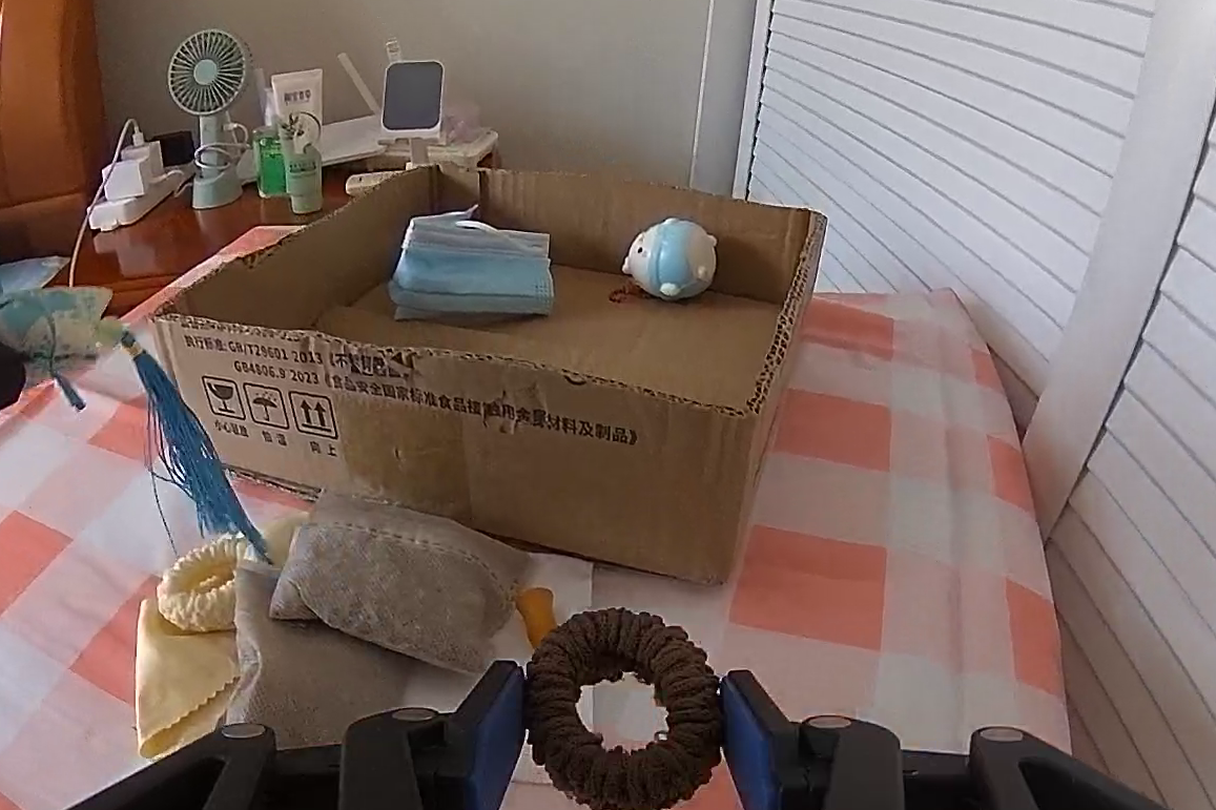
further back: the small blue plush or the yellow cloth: The small blue plush.
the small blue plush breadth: 0.05m.
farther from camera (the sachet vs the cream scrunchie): The cream scrunchie.
